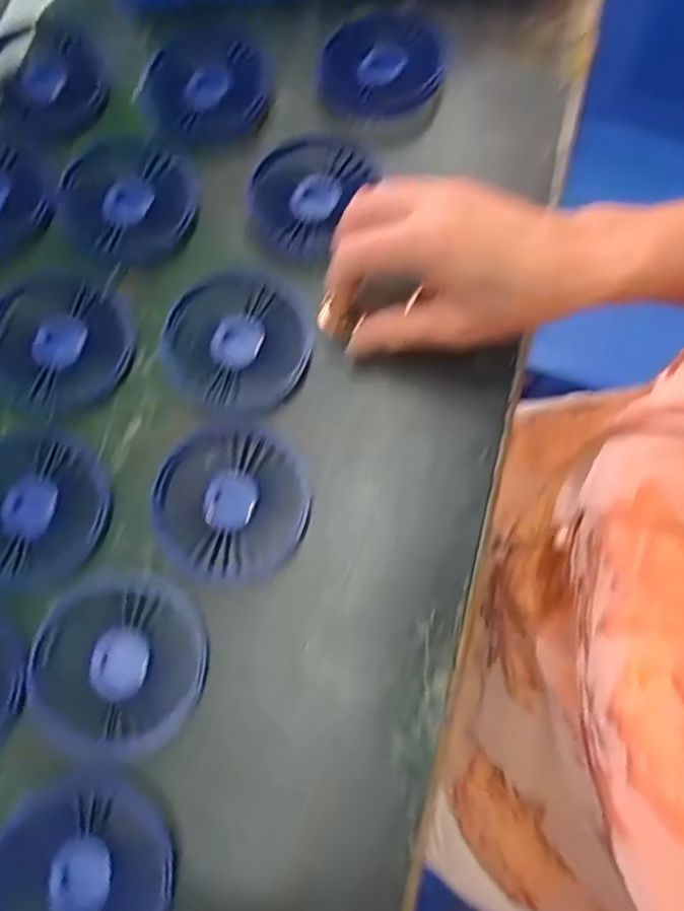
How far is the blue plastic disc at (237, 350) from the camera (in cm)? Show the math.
Opposite edges: (160, 341), (313, 341)
True size ≈ 9.2 cm
Size in the image = 313 - 160 = 153 px
Focal length ≈ 590 px
Distance from the camera = focal length * true size / size in the image = 590 * 9.2 / 153 = 35.5 cm
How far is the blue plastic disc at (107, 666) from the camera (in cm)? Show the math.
Opposite edges: (121, 574), (121, 759)
True size ≈ 9.9 cm
Size in the image = 759 - 574 = 185 px
Distance from the camera = focal length * true size / size in the image = 590 * 9.9 / 185 = 31.6 cm
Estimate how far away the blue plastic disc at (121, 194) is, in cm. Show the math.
Opposite edges: (59, 201), (199, 201)
True size ≈ 9.1 cm
Size in the image = 199 - 59 = 140 px
Distance from the camera = focal length * true size / size in the image = 590 * 9.1 / 140 = 38.4 cm
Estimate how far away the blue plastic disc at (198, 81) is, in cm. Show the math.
Opposite edges: (140, 90), (273, 90)
True size ≈ 9.2 cm
Size in the image = 273 - 140 = 133 px
Distance from the camera = focal length * true size / size in the image = 590 * 9.2 / 133 = 40.8 cm
